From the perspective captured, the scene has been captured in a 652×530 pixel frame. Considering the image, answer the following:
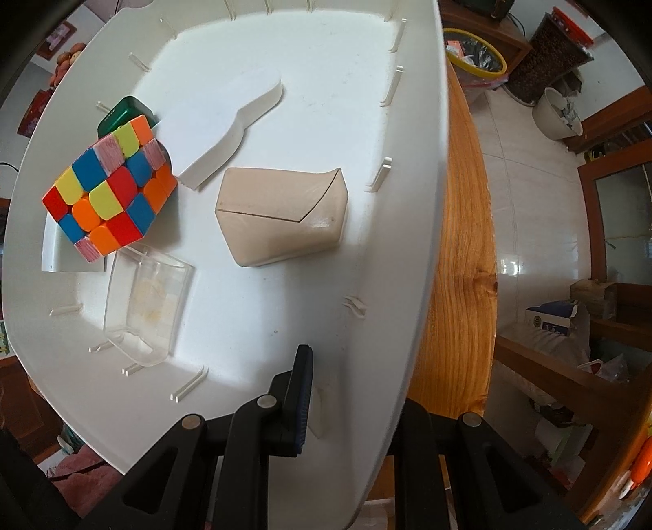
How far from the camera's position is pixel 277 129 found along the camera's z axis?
12.4cm

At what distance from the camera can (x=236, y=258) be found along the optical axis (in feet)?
0.36

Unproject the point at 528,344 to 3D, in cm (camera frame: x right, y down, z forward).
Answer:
(67.0, 19.2, 64.1)

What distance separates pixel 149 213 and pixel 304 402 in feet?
0.40

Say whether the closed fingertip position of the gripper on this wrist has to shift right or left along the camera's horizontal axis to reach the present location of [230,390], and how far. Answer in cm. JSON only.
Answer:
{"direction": "left", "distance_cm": 6.0}

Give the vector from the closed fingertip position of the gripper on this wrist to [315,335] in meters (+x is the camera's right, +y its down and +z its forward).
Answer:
(-0.009, -0.010, 0.007)

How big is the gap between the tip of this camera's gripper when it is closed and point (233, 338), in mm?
59

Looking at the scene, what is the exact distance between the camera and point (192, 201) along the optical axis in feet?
0.44

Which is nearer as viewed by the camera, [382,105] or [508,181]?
[382,105]

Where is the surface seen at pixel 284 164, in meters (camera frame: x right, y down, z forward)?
(-0.025, -0.067, 0.124)

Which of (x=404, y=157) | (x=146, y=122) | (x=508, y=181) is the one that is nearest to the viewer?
(x=404, y=157)

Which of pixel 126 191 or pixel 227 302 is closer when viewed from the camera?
pixel 126 191

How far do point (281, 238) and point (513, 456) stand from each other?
116mm

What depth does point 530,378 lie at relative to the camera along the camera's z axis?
435 mm

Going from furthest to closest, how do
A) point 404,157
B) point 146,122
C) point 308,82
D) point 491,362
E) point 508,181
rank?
point 508,181
point 491,362
point 308,82
point 146,122
point 404,157

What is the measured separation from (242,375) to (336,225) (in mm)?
104

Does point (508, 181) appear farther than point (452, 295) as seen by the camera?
Yes

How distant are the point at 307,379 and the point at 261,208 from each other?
0.07 meters

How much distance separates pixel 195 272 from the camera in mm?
138

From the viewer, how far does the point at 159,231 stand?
137 millimetres

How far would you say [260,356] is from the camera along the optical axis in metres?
0.14

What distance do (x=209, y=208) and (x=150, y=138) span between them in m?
0.06

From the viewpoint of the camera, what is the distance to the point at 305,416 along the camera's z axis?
80mm

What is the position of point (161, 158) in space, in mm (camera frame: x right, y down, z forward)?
(-99, -76, 109)

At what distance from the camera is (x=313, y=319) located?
13.6cm

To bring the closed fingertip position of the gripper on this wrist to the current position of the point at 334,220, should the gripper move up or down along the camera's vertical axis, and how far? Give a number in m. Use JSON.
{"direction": "up", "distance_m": 0.063}
